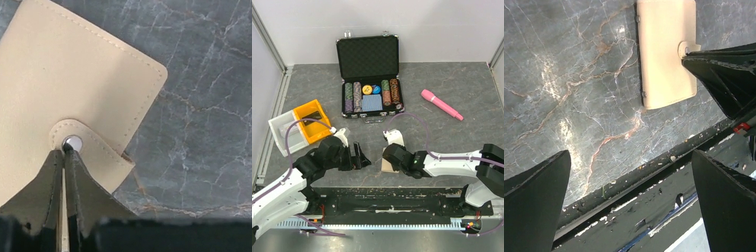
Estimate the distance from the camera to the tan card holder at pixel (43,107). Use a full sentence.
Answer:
Seen from the camera, the tan card holder at pixel (43,107) lies at a depth of 14.9 centimetres.
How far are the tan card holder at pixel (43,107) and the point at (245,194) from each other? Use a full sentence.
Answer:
The straight-line distance between the tan card holder at pixel (43,107) and the point at (245,194) is 11.6 centimetres.
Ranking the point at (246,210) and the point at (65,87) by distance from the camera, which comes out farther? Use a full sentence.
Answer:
Between the point at (246,210) and the point at (65,87), the greater distance from the camera belongs to the point at (246,210).
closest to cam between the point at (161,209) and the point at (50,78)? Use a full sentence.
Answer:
In this photo, of the point at (161,209) and the point at (50,78), the one closer to the camera is the point at (50,78).
